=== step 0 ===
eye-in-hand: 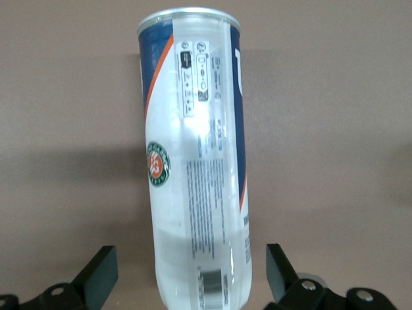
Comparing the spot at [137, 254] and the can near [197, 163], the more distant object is the spot at [137, 254].
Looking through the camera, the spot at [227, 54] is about 15.6 centimeters away.
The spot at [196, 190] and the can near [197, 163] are 1.7 centimeters apart.
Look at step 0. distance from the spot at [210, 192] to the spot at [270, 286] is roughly 6.2 centimeters
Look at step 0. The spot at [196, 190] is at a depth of 15.5 centimeters.
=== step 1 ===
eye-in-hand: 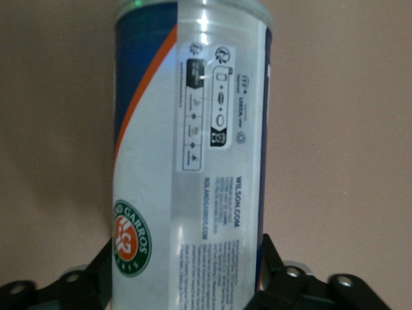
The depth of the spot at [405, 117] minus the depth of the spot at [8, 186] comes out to 4.2 centimeters.
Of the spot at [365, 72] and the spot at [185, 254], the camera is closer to the spot at [185, 254].
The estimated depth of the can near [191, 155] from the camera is 10.1 centimeters.
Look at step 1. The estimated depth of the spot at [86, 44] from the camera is 17.0 centimeters.
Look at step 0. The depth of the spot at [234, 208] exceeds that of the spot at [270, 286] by 2.2 centimeters.
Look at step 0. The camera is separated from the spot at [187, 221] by 15.6 centimeters.
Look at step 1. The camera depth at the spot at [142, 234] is 10.4 centimeters.
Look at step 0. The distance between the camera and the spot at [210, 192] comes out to 15.6 centimeters.
